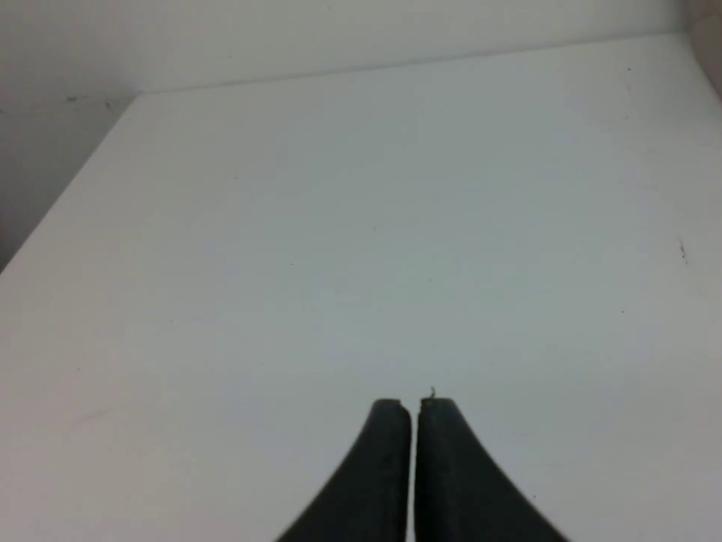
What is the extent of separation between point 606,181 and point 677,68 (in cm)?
15.7

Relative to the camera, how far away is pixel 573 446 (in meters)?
0.265

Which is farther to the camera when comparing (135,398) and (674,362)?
(135,398)

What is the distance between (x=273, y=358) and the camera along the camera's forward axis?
0.326 metres

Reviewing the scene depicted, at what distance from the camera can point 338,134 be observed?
1.596ft

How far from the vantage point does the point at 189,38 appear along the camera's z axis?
0.559 metres

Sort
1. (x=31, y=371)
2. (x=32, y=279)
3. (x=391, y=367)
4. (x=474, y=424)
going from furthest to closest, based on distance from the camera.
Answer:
1. (x=32, y=279)
2. (x=31, y=371)
3. (x=391, y=367)
4. (x=474, y=424)

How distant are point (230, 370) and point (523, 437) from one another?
140 millimetres

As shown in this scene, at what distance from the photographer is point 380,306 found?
1.124 ft

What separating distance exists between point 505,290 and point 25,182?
1.705 feet

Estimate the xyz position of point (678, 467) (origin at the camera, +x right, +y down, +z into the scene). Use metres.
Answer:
(0.120, 0.074, 0.251)

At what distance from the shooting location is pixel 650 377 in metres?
0.285

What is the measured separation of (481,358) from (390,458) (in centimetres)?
22.1

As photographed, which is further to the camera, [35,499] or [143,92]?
[143,92]

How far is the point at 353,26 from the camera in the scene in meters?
0.541

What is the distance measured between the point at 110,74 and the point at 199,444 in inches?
15.82

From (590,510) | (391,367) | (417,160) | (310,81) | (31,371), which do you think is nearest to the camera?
(590,510)

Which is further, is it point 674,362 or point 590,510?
point 674,362

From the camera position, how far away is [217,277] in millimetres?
381

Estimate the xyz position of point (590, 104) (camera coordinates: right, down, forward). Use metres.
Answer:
(0.159, -0.116, 0.467)

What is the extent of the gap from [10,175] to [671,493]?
2.077 feet

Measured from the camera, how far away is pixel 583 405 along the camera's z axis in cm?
27.9

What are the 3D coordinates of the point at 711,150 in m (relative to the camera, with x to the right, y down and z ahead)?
(0.212, -0.073, 0.403)
